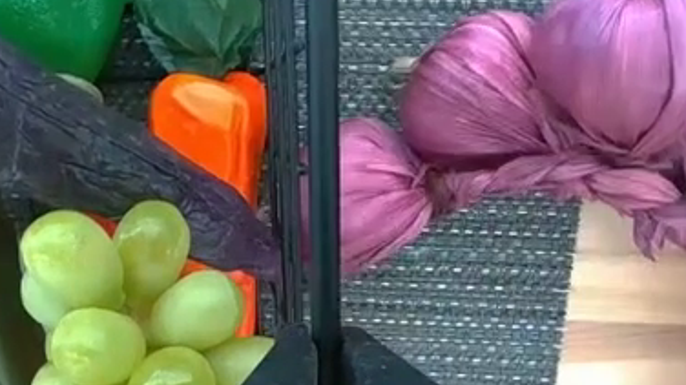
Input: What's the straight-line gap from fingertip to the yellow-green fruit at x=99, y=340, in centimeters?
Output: 4.8
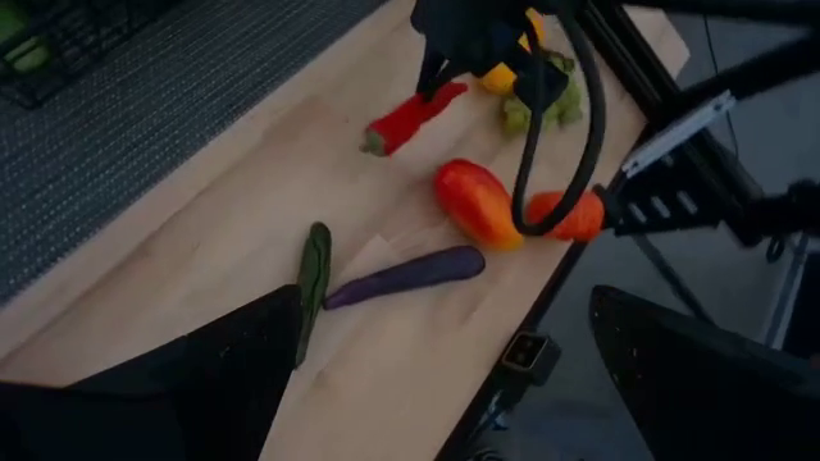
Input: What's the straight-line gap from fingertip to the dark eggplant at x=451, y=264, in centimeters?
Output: 30.6
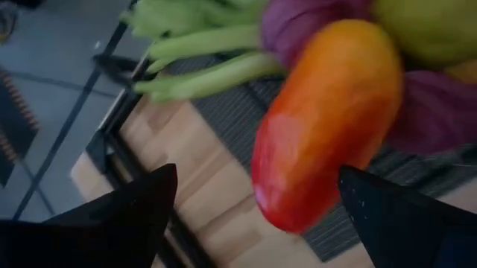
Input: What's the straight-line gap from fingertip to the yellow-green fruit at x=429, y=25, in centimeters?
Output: 11.6
